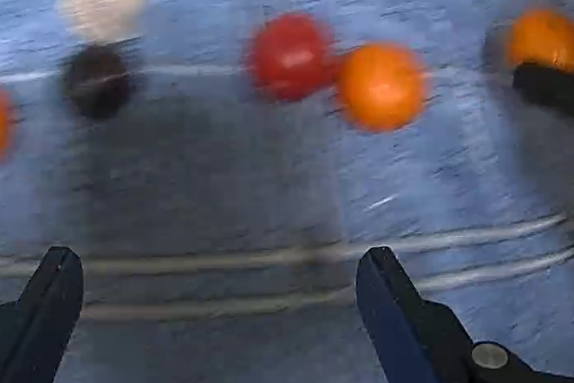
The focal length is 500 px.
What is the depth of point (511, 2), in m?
0.225
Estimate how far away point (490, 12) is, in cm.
21.9
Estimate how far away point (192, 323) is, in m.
0.144
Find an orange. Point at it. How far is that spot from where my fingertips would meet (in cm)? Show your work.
Where the fingertips would meet: pixel (220, 253), depth ≈ 13.1 cm
Orange: pixel (380, 83), depth ≈ 16.5 cm
Forward = object depth - fingertip depth = 16.5 - 13.1 = 3.4 cm
Right of the fingertips ≈ 5.4 cm
Down from the fingertips ≈ -4.8 cm
Distance = √(forward² + right² + down²) = √(3.4² + 5.4² + (-4.8)²) = 8.0 cm
